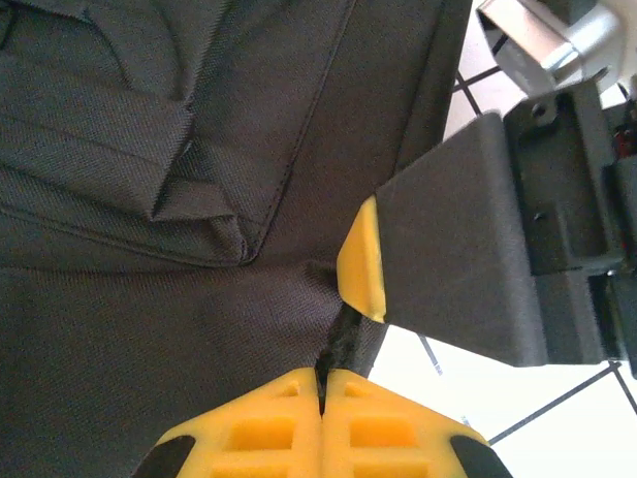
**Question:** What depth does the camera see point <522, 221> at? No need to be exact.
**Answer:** 0.09 m

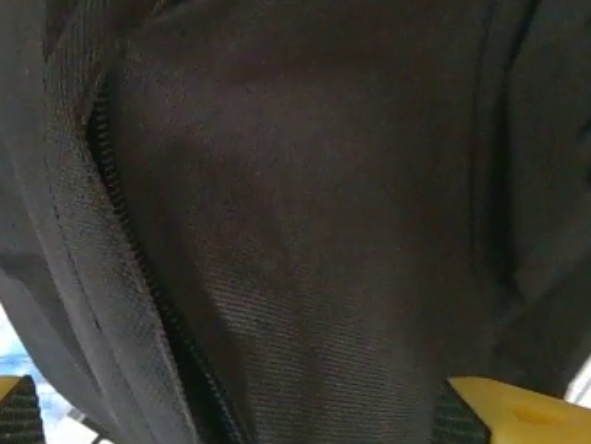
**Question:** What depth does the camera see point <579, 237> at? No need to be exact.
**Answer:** 0.35 m

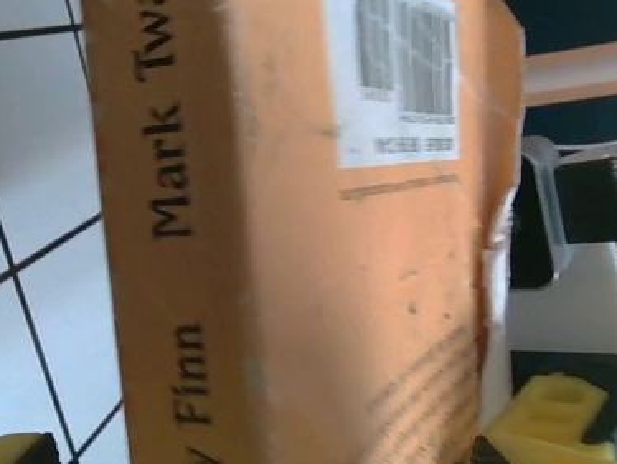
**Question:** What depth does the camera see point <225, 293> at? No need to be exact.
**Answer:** 0.06 m

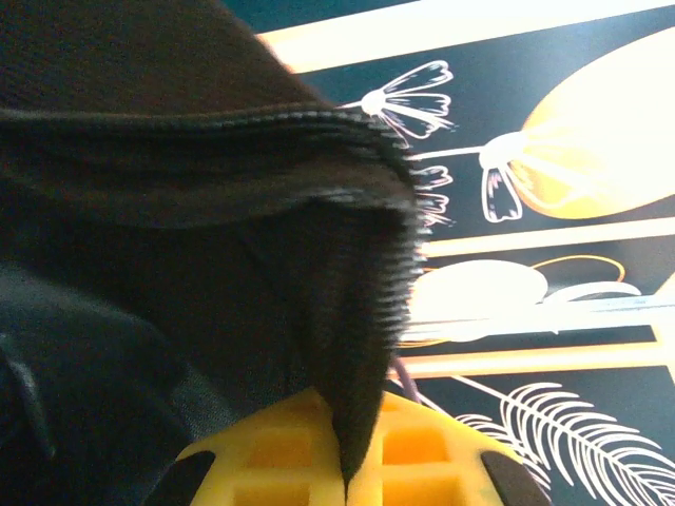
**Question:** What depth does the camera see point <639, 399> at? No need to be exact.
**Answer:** 0.71 m

